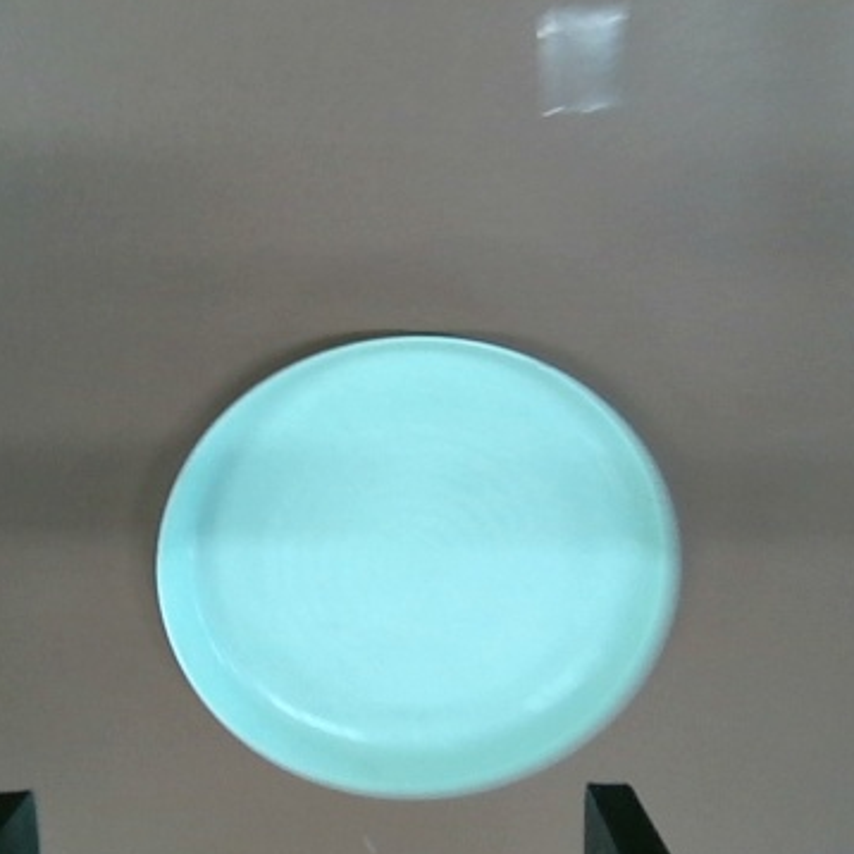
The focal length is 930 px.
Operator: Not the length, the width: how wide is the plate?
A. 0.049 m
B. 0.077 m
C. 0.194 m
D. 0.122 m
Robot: C. 0.194 m
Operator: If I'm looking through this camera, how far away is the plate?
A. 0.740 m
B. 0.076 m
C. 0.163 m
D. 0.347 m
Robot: D. 0.347 m
